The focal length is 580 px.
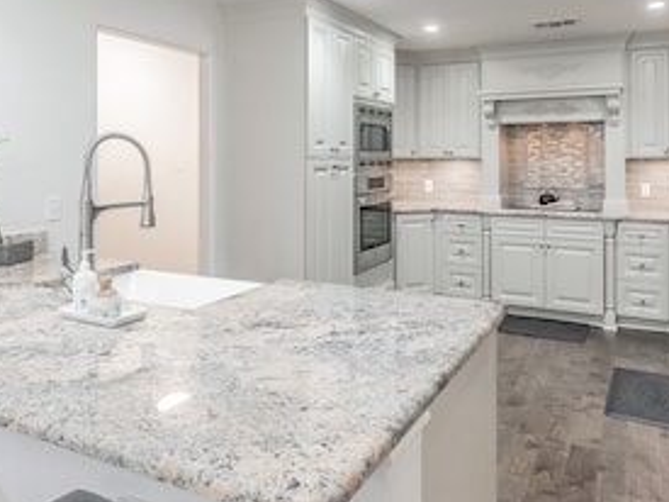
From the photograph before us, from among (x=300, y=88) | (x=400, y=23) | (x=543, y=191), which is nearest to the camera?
(x=300, y=88)

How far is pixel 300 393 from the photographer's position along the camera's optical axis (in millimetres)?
1084

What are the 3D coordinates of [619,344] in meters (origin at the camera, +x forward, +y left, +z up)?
(4.36, -2.15, -0.67)

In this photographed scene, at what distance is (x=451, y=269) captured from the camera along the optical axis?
17.5 feet

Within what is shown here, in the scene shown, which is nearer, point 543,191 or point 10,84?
point 10,84

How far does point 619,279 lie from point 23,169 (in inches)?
168

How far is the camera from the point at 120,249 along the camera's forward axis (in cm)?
469

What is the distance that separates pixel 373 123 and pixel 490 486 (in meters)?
3.27

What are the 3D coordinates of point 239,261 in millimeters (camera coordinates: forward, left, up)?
(4028, 622, -41)

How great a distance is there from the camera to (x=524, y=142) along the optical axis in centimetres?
542

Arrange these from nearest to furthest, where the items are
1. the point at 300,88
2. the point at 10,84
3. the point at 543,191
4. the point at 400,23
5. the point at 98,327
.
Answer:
the point at 98,327, the point at 10,84, the point at 300,88, the point at 400,23, the point at 543,191

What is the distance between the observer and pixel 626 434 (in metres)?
2.95

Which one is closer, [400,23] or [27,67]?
[27,67]

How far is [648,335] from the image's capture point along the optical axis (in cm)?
458

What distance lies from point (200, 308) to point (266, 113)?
92.4 inches

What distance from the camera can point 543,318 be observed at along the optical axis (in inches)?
201

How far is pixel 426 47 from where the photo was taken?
207 inches

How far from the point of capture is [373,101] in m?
4.51

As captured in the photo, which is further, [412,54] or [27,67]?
[412,54]

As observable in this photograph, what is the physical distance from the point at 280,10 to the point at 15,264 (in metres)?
2.16

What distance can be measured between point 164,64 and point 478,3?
2.35m

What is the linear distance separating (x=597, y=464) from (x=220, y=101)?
3022mm

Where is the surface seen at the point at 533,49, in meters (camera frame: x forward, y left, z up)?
(4.90, -1.80, 1.81)
